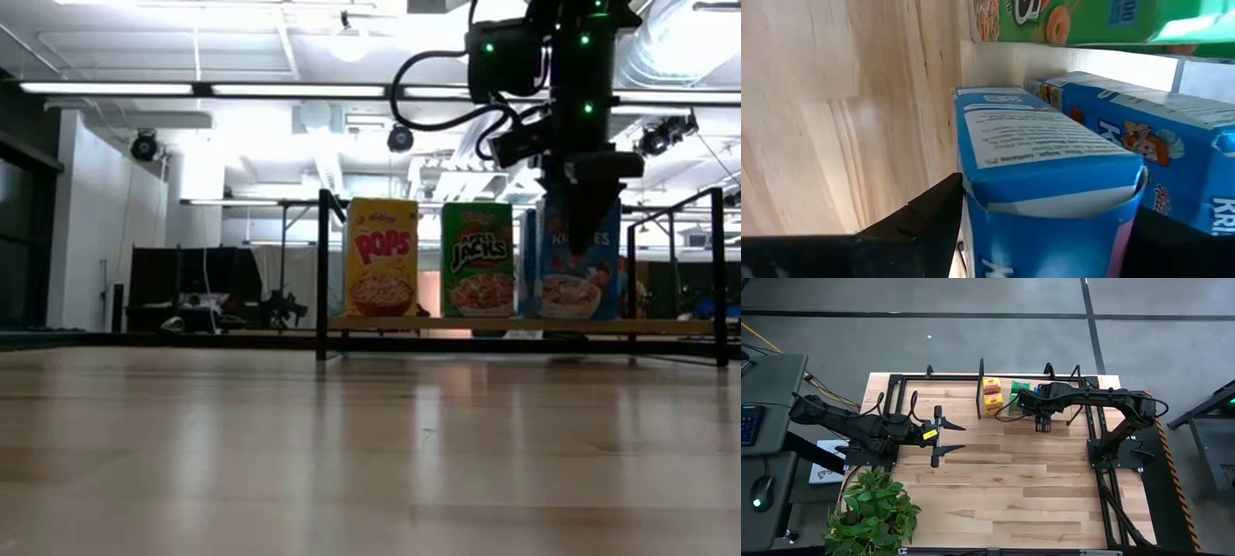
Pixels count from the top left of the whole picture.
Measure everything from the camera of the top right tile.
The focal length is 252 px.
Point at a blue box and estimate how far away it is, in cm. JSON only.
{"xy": [1051, 178], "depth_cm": 6.0}
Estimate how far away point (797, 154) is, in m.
0.178
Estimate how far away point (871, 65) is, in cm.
17.7
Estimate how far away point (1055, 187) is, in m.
0.061
